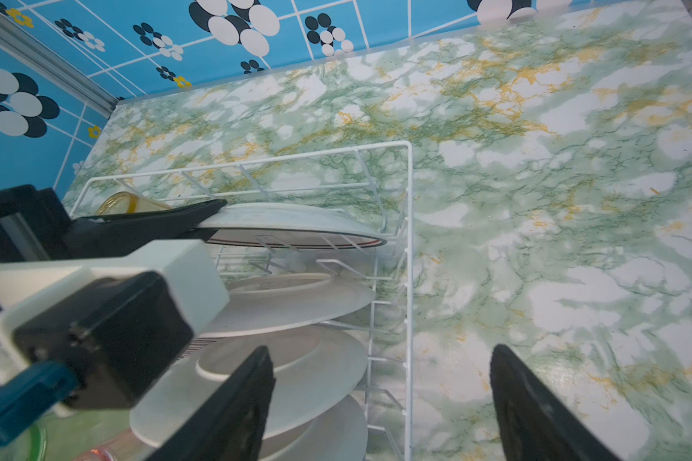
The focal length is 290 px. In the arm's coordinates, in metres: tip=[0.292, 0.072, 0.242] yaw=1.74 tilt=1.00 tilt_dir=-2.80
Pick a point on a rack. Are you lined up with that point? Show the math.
Rack: at (410, 258)
Going straight down, the gripper lands at: (435, 365)
Gap right in the picture ≈ -0.004 m
Gap up in the picture ≈ 0.069 m
Picture right, in the arm's axes = (cos(yaw), sin(yaw)) = (cos(1.74), sin(1.74)) = (-0.168, 0.986)
Picture up, in the arm's axes = (-sin(yaw), cos(yaw)) = (-0.986, -0.168)
Move = gap right · picture right + gap up · picture up = -0.004 · (-0.168, 0.986) + 0.069 · (-0.986, -0.168) = (-0.067, -0.016) m
Target = tip + move = (0.292, 0.072) + (-0.067, -0.016) = (0.225, 0.056) m
Distance to move = √((-0.067)² + (-0.016)²) = 0.069 m
Lined up (within 0.02 m)? 0.069 ≥ 0.02, so no
